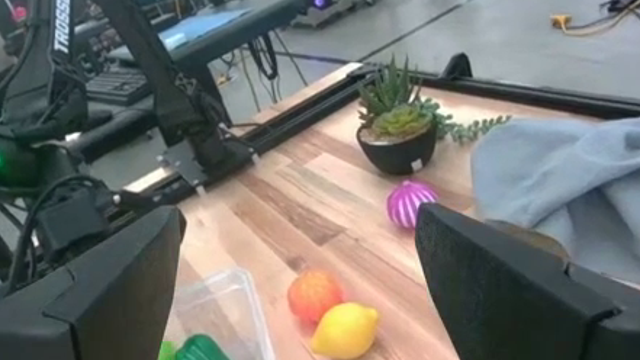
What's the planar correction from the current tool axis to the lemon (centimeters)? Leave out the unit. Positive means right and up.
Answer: 6.4, -23.1
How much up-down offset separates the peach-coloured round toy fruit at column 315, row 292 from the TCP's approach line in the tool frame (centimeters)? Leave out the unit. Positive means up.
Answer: -23.2
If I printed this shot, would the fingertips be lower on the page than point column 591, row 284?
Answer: no
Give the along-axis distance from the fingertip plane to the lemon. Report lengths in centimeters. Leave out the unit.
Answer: 21.2
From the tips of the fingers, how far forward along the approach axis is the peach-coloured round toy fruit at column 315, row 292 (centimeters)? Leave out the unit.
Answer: 26.9
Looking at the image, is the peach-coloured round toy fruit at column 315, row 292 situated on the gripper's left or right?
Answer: right
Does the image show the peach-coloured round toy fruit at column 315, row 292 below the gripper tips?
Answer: yes
